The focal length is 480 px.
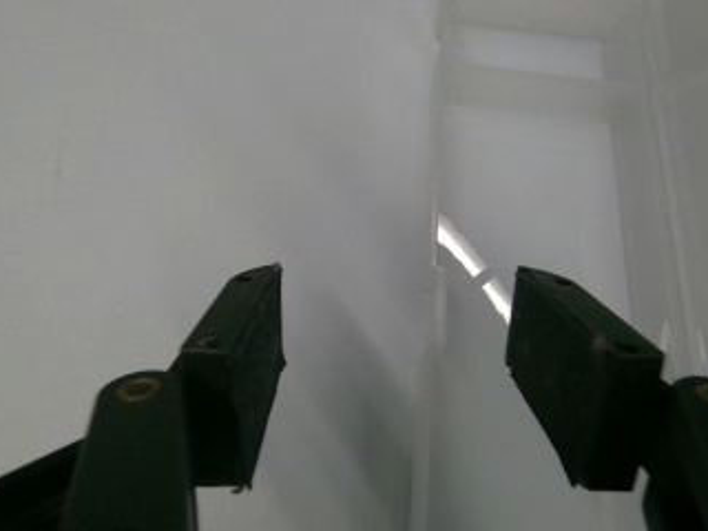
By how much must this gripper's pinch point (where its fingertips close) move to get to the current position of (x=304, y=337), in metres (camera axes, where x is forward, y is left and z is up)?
(0.035, 0.023, -0.015)

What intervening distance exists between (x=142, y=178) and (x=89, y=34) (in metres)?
0.070

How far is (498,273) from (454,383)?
40 mm

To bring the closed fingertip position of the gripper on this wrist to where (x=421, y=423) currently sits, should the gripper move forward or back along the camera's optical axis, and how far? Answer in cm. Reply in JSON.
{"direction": "forward", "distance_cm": 2.8}

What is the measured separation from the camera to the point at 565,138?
0.178m

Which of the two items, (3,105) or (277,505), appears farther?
(3,105)

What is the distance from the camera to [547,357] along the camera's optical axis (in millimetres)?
87

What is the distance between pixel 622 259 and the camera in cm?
16.2

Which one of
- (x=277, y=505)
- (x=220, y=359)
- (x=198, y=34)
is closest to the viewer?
(x=220, y=359)

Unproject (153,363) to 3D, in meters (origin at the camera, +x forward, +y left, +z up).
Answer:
(0.142, 0.059, -0.029)

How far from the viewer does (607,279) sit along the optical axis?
0.160m

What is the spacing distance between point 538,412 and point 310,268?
0.085 metres

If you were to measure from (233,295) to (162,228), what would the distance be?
8.5 centimetres

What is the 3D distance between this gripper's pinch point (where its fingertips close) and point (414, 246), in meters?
0.051

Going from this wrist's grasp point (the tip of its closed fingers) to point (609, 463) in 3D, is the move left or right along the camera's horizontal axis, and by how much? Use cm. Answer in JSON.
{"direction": "right", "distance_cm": 3.2}

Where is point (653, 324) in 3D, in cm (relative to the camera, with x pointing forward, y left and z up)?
(15.5, -9.6, -1.9)

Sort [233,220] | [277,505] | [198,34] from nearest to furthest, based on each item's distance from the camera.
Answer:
[277,505] → [233,220] → [198,34]

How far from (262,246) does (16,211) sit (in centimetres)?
8.2

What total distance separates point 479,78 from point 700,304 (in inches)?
4.37

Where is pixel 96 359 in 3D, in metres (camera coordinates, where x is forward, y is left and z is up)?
(0.141, 0.076, -0.028)

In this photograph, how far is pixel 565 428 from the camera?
8.1 cm

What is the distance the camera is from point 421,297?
0.154m

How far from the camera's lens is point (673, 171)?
0.176m

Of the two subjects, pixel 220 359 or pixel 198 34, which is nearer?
pixel 220 359

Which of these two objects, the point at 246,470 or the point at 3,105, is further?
the point at 3,105

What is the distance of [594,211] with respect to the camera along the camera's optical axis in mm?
168

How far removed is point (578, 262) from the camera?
0.528 ft
